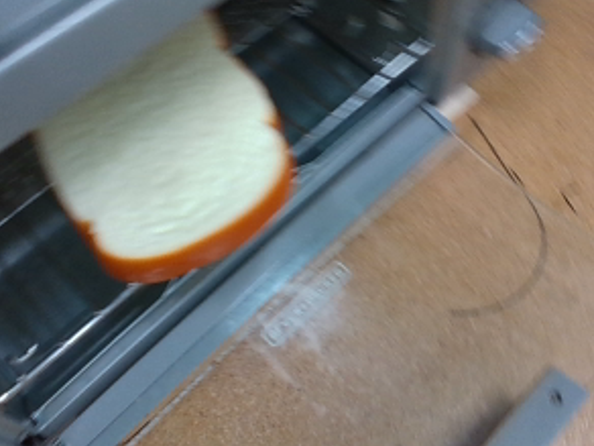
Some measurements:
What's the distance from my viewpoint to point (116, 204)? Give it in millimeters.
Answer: The depth is 269 mm.
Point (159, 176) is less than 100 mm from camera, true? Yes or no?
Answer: No.
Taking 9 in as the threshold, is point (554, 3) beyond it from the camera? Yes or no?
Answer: Yes.
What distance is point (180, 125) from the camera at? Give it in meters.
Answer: About 0.286 m from the camera.
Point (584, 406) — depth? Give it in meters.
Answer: 0.366 m, roughly.
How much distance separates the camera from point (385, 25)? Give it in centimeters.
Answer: 35.7 cm from the camera.
